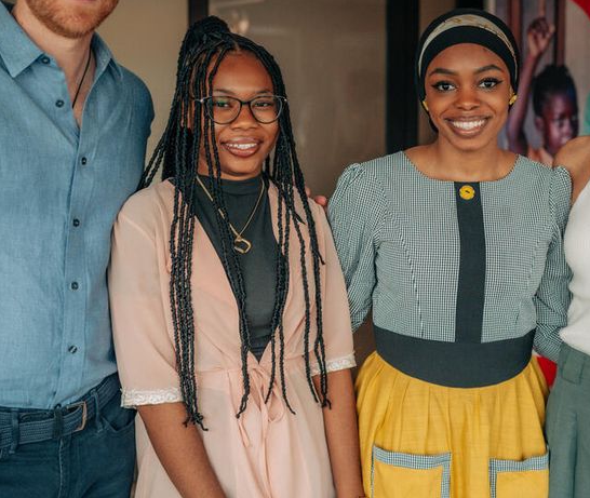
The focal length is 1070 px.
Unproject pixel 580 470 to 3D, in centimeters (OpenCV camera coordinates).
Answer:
(52, 40, 191)

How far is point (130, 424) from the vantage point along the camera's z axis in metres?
1.80

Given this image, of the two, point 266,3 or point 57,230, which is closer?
point 57,230

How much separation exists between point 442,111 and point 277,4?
3512 mm

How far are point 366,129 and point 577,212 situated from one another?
363 centimetres

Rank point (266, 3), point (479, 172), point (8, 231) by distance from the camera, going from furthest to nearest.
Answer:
point (266, 3) > point (479, 172) > point (8, 231)

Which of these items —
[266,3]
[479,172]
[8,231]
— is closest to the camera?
[8,231]

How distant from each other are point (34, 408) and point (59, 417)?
42mm

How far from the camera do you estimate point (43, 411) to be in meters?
1.65

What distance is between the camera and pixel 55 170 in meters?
1.66

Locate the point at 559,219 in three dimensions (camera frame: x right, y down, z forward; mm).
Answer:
(496, -55, 1987)

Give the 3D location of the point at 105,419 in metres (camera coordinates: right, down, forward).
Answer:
(-0.31, 0.28, 1.74)

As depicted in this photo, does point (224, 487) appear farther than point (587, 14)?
No

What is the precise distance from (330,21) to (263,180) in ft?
12.4

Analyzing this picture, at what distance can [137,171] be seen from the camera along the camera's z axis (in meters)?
1.80

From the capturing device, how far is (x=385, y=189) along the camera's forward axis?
192 centimetres

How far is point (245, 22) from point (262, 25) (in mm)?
85

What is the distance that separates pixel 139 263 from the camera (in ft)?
5.36

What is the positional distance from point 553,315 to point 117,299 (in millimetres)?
877

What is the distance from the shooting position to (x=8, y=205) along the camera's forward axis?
161 centimetres

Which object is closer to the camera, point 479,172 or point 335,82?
point 479,172

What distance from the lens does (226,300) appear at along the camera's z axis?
1.67 metres

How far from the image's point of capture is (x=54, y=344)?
5.40ft
